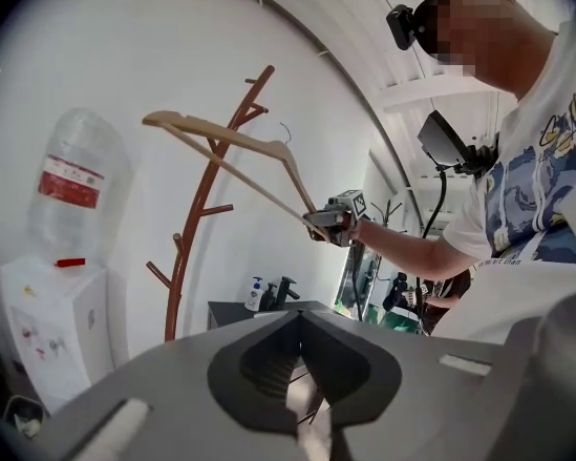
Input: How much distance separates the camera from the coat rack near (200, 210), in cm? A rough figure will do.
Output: 40 centimetres.
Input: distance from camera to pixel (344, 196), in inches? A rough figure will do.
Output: 16 inches.
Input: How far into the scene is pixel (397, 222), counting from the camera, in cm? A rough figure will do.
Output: 242 centimetres.
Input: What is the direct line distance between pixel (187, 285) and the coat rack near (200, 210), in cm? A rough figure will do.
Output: 44 centimetres.
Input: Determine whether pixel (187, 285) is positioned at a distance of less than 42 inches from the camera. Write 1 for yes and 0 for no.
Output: 1
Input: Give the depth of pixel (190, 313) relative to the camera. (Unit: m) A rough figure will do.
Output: 0.64 metres.
